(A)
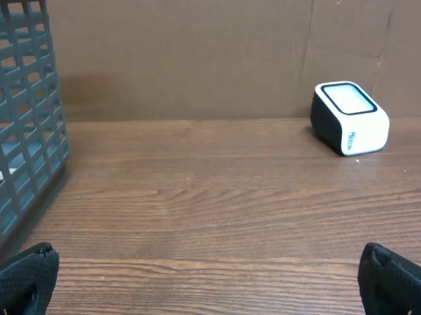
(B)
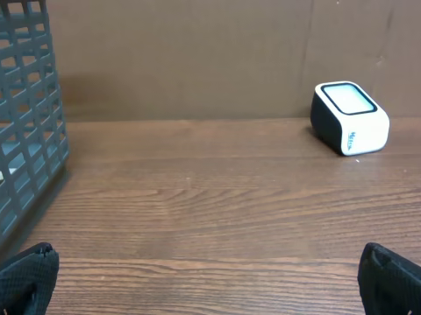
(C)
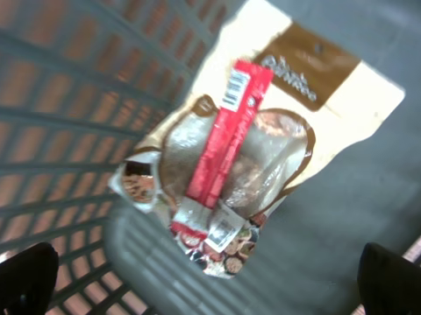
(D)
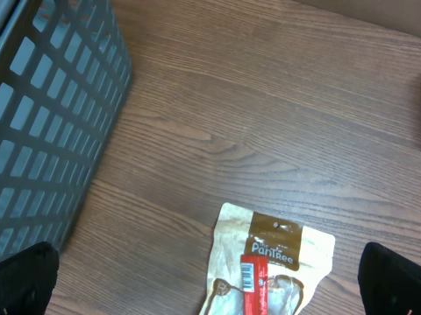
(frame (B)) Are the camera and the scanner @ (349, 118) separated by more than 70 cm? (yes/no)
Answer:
no
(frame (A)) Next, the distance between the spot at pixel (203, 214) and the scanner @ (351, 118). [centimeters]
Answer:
Around 28.4 cm, point to point.
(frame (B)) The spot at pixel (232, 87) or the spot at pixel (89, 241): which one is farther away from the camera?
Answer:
The spot at pixel (232, 87).
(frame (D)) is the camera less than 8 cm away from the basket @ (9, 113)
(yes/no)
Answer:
no
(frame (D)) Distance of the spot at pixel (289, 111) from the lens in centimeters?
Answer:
Roughly 42.1 cm.
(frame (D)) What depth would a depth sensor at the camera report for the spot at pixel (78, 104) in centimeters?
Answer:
The spot at pixel (78, 104) sits about 28.6 cm away.
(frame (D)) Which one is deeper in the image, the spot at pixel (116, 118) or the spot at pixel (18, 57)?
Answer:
Looks like the spot at pixel (116, 118).
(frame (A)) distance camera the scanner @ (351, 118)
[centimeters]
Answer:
Depth: 45.3 cm.
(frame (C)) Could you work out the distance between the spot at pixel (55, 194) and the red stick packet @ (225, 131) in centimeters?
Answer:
Looks like 14.4 cm.
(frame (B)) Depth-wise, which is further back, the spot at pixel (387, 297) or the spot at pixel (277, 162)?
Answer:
the spot at pixel (277, 162)
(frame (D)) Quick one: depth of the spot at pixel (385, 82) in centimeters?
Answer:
Its depth is about 42.2 cm.
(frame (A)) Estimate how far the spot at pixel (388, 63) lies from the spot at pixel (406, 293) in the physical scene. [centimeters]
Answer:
About 61.3 cm.
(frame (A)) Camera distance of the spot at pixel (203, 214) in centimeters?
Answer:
35.8 cm from the camera.
